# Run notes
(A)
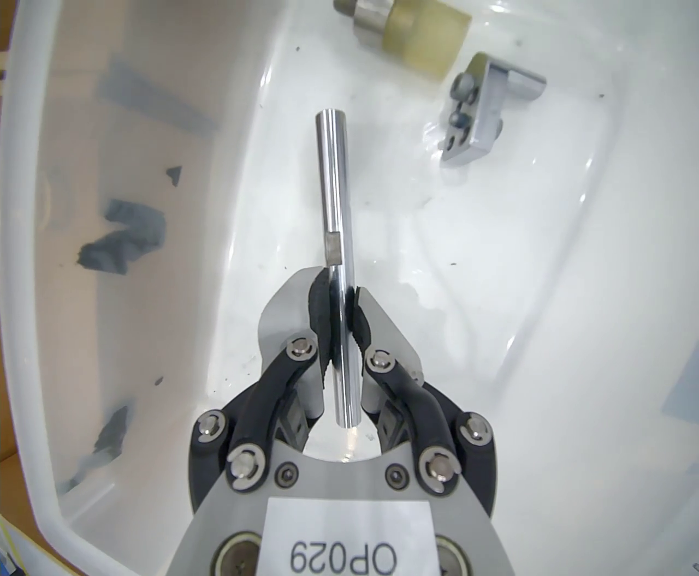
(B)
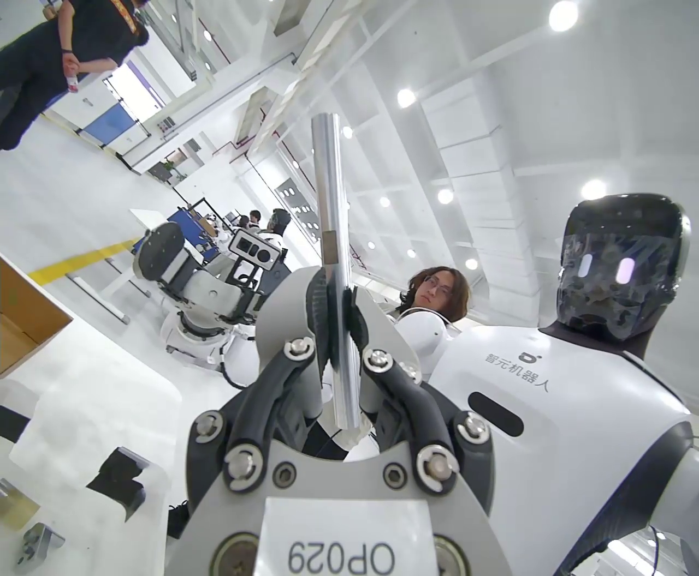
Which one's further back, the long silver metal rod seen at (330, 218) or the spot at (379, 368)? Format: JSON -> {"estimate": "long silver metal rod seen at (330, 218)"}
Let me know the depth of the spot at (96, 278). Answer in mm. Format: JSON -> {"estimate_mm": 1877}
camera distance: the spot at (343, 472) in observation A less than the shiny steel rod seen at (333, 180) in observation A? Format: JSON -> {"estimate": true}
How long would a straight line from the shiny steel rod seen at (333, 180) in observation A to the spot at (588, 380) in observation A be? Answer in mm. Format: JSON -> {"estimate_mm": 169}
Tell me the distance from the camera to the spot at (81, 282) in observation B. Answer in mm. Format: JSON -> {"estimate_mm": 1635}
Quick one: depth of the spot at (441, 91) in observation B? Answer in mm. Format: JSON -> {"estimate_mm": 3536}
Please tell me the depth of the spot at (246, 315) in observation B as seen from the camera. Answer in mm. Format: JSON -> {"estimate_mm": 296}
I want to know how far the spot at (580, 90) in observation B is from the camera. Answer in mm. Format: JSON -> {"estimate_mm": 2491}
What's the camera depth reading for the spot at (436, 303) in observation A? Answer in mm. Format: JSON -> {"estimate_mm": 140}
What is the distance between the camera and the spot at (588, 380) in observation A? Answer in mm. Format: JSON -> {"estimate_mm": 134}
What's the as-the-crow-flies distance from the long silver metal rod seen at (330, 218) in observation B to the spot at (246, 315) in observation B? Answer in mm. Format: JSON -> {"estimate_mm": 214}
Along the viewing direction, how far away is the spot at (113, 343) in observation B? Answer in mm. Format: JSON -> {"estimate_mm": 536}
